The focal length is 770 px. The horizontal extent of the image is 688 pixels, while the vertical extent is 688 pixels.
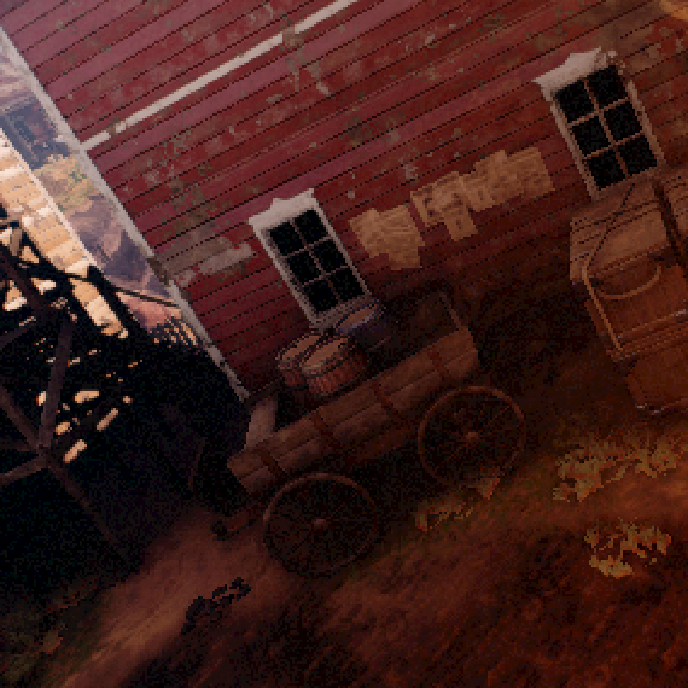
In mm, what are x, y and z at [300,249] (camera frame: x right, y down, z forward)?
(-474, -1238, 10077)

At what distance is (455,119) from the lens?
8.67 meters

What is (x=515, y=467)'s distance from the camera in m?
8.19

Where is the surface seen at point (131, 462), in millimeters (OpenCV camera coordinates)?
(-3763, 2117, 15769)

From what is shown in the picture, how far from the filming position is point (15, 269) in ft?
37.2

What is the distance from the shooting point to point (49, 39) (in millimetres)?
9658

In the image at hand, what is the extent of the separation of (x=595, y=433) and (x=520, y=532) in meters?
1.33

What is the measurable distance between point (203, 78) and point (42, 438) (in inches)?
194

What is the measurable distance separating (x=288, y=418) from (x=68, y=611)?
429cm

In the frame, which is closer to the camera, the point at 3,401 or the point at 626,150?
the point at 626,150

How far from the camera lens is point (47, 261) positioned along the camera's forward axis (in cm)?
1456

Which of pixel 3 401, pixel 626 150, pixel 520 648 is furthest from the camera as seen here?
pixel 3 401

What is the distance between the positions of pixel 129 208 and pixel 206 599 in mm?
4851

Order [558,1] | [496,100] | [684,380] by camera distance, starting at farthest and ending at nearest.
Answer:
[496,100]
[558,1]
[684,380]

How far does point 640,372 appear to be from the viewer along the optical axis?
7.22 meters

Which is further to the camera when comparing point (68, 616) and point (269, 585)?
point (68, 616)

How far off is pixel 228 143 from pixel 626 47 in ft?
15.9

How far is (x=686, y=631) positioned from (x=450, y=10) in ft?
21.3

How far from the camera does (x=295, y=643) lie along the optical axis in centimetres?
786

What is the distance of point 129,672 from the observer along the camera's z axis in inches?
362

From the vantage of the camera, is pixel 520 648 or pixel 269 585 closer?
pixel 520 648

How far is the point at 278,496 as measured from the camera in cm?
816

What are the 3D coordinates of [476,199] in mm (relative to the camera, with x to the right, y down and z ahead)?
(1621, -1749, 8994)
